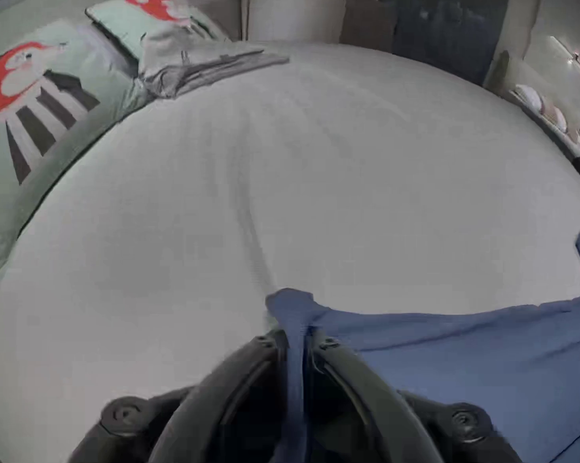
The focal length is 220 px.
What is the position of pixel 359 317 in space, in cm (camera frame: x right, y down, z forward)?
(4.1, 5.1, 12.1)

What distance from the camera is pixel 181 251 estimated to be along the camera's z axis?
152 mm

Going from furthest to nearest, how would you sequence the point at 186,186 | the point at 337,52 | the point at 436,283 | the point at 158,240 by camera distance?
the point at 337,52
the point at 186,186
the point at 158,240
the point at 436,283

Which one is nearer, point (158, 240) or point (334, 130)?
point (158, 240)

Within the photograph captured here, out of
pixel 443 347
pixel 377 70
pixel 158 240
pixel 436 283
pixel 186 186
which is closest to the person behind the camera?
pixel 443 347

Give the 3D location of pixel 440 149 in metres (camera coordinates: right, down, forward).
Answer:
(0.194, -0.108, 0.238)

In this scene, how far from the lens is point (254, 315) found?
0.417 ft

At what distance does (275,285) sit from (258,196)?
0.078 meters

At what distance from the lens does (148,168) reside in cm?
20.9

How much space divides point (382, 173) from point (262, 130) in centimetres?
14.3

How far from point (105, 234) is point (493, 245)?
0.359m

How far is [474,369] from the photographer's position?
0.331 ft

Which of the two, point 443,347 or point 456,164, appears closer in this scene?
point 443,347

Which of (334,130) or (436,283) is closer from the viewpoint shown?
(436,283)

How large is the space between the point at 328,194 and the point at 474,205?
0.530ft

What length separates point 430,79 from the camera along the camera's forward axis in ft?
1.621

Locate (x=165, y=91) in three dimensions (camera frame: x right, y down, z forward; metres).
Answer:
(-0.233, -0.259, 0.326)

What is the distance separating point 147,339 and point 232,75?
1.563ft

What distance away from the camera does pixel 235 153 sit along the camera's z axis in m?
0.216

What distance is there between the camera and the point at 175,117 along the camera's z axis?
27.8cm

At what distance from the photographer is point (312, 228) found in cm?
16.3

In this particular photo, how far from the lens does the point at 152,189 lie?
18.9cm

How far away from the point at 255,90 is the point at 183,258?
1.013ft
